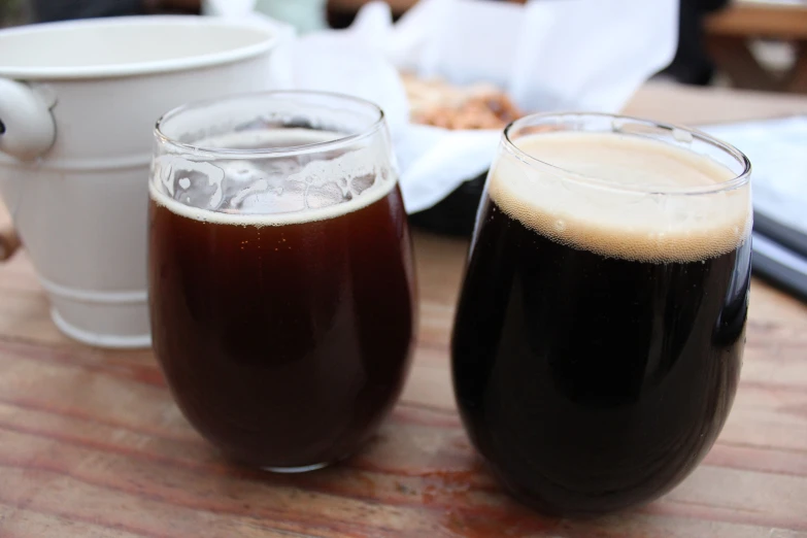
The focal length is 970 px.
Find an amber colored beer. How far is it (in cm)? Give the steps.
Pixel: (282, 320)
Edge pixels: (276, 140), (310, 465)
Apparent size = sqrt((310 - 276)^2 + (465 - 140)^2) = 327 px
True size ≈ 10.4 cm
Distance = focal length * true size / apparent size = 970 * 10.4 / 327 = 30.9 cm
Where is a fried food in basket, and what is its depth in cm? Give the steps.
Pixel: (459, 104)
Edge pixels: (407, 96), (522, 114)
Apparent size = sqrt((522 - 407)^2 + (114 - 96)^2) = 116 px
True size ≈ 7.0 cm
Distance = focal length * true size / apparent size = 970 * 7.0 / 116 = 58.5 cm
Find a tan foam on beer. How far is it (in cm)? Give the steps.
Pixel: (619, 203)
Edge pixels: (492, 174), (749, 220)
Apparent size = sqrt((749 - 492)^2 + (220 - 174)^2) = 261 px
True size ≈ 7.6 cm
Distance = focal length * true size / apparent size = 970 * 7.6 / 261 = 28.2 cm
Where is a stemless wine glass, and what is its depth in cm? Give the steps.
Pixel: (604, 308)
Edge pixels: (570, 512), (635, 120)
Apparent size = sqrt((635 - 570)^2 + (512 - 120)^2) = 397 px
True size ≈ 11.9 cm
Distance = focal length * true size / apparent size = 970 * 11.9 / 397 = 29.1 cm
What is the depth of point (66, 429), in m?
0.36
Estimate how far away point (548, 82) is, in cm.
60.9
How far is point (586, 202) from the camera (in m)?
0.28
